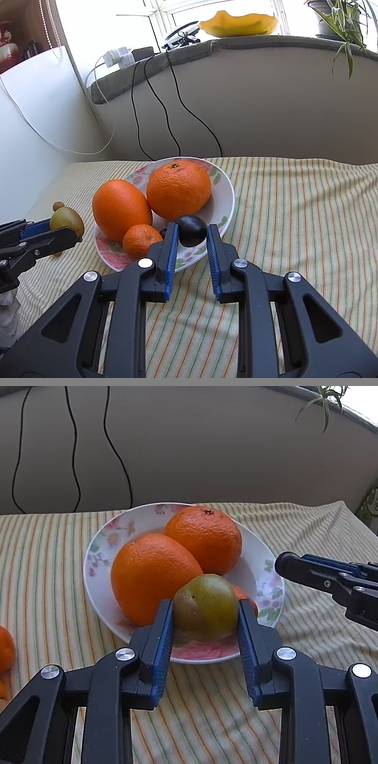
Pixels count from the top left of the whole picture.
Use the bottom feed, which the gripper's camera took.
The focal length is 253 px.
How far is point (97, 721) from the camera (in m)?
0.046
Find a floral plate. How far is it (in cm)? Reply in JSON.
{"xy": [260, 556], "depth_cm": 25.0}
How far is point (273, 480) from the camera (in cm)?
56.8
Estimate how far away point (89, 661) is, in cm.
15.9
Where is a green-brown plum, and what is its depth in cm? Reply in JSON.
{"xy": [207, 607], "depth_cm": 10.2}
